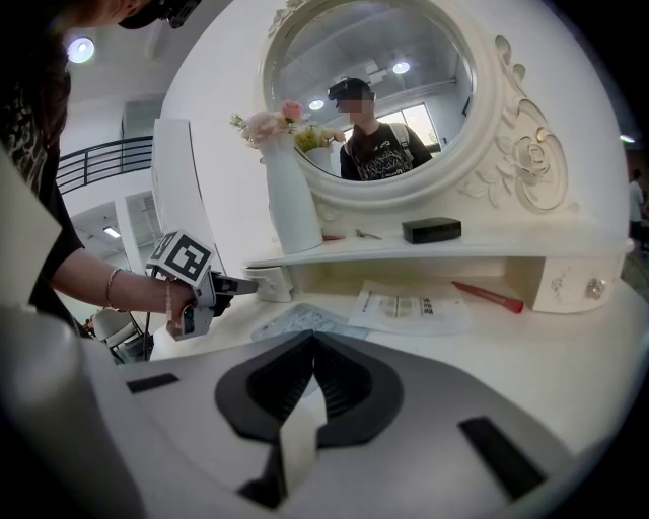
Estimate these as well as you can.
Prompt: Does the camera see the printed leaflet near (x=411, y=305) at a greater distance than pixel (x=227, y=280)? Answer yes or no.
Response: no

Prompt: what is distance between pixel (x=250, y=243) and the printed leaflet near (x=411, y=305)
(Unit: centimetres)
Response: Estimated: 64.0 centimetres.

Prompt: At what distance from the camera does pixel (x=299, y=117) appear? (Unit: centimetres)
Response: About 22.2 centimetres.

